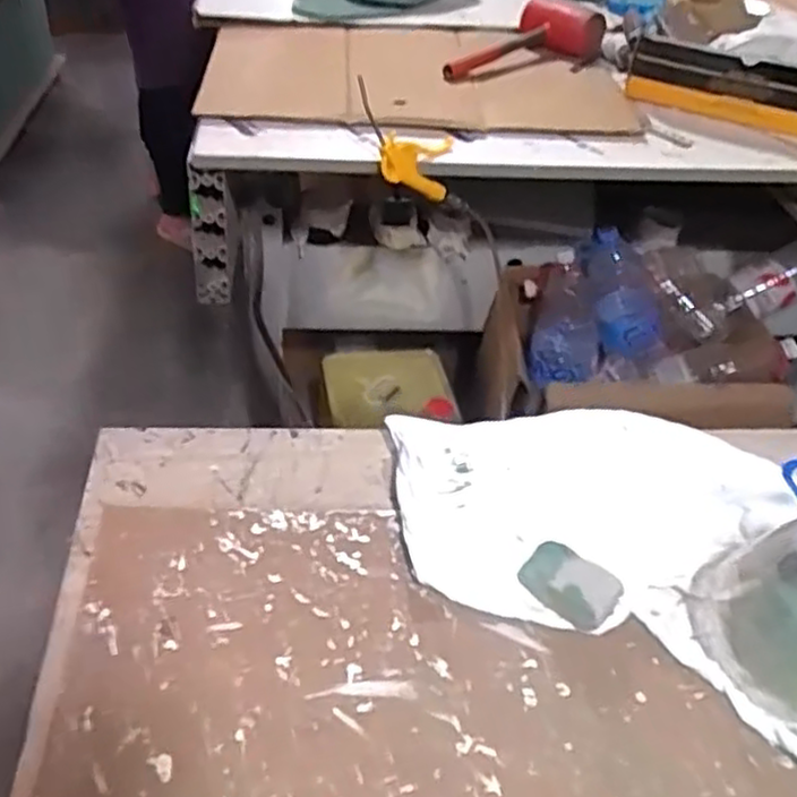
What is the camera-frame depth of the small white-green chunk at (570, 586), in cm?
48.3
